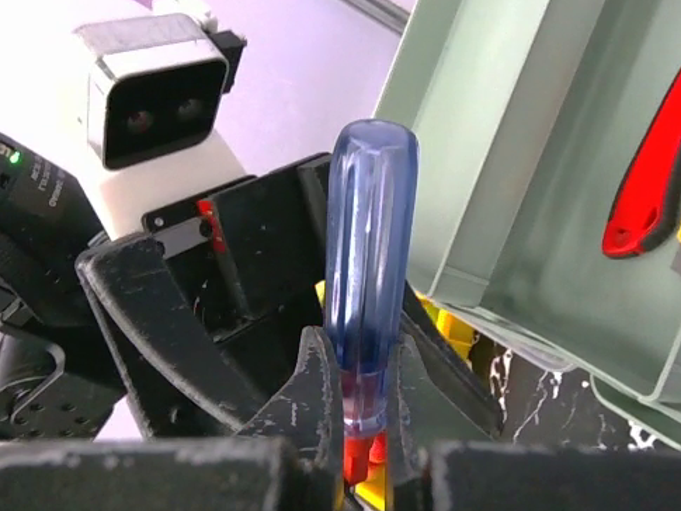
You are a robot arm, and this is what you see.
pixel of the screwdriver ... (371, 254)
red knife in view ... Yes.
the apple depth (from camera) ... Not visible.
